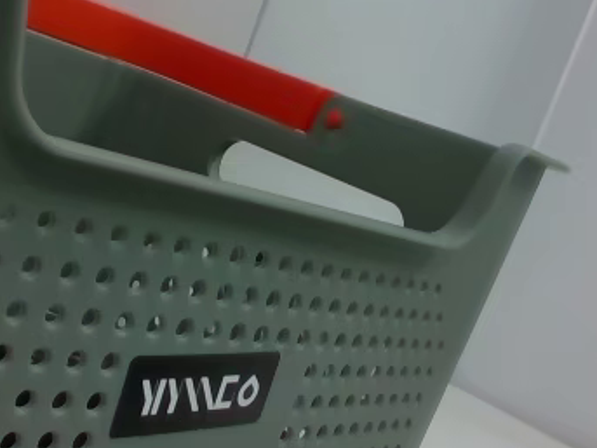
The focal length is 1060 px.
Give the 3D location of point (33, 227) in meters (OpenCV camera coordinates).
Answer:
(-0.055, 0.001, 0.215)

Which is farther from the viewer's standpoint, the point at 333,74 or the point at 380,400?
the point at 333,74

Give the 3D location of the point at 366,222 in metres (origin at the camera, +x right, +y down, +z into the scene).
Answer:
(0.019, 0.000, 0.295)

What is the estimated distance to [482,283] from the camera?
1.259 feet

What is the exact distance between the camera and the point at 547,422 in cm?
91.0

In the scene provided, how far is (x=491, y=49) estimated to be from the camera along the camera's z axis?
0.823m

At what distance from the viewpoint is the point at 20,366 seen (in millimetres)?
226

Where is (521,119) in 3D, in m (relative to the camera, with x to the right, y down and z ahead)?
(0.183, -0.086, 0.896)

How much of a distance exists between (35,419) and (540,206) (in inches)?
29.29

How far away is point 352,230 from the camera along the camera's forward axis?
0.954 ft

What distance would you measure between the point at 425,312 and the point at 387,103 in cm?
40.2

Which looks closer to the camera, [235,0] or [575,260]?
[235,0]

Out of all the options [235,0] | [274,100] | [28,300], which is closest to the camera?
[28,300]

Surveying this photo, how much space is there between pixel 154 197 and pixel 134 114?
0.302 meters

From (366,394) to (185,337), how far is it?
10.2 centimetres

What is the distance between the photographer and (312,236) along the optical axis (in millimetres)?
284

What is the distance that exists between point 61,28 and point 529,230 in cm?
53.9

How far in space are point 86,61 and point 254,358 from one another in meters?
0.270

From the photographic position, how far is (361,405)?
34.5 cm

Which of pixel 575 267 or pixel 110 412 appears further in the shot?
pixel 575 267

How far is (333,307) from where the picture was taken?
308 mm

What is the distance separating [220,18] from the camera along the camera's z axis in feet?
1.931

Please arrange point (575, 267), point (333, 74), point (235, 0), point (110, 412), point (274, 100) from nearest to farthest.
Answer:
point (110, 412) → point (274, 100) → point (235, 0) → point (333, 74) → point (575, 267)
